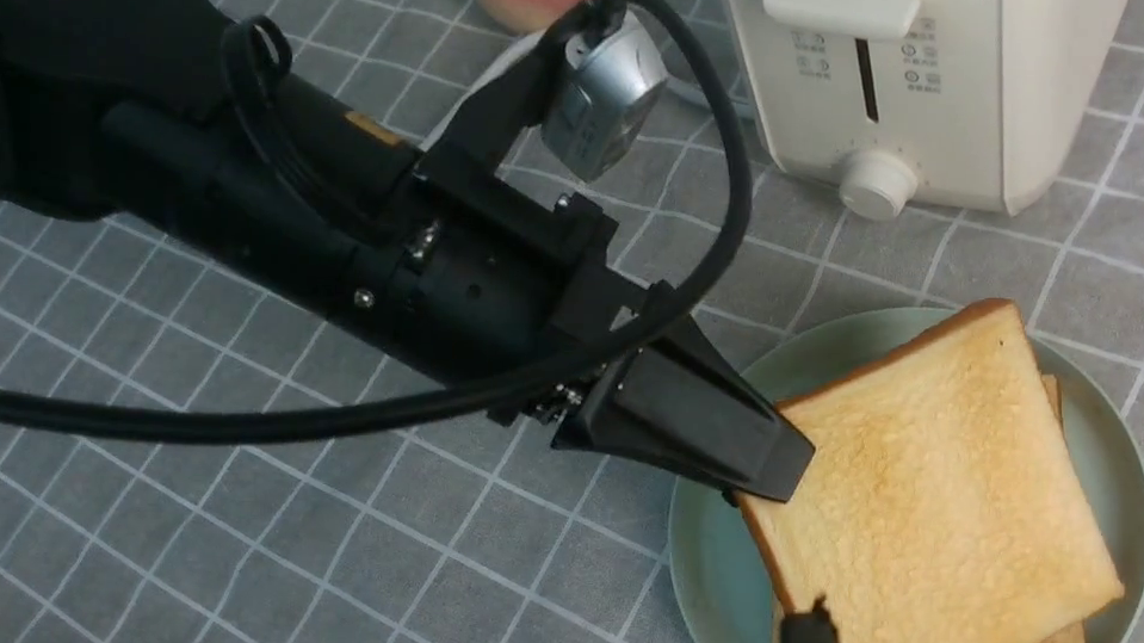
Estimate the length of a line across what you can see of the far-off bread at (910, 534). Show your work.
Real size ≈ 11.6 cm
Opposite edges: (780, 600), (1068, 455)
Apparent size = √((1068 - 780)² + (600 - 455)²) = 322 px
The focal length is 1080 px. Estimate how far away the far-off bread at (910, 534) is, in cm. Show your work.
Distance from the camera = focal length × real size / apparent size = 1080 × 11.6 / 322 = 38.9 cm
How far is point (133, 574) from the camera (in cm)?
54.7
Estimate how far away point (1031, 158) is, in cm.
42.5
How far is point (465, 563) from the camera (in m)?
0.492
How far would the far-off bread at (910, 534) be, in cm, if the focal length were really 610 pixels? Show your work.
Distance from the camera = focal length × real size / apparent size = 610 × 11.6 / 322 = 22.0 cm
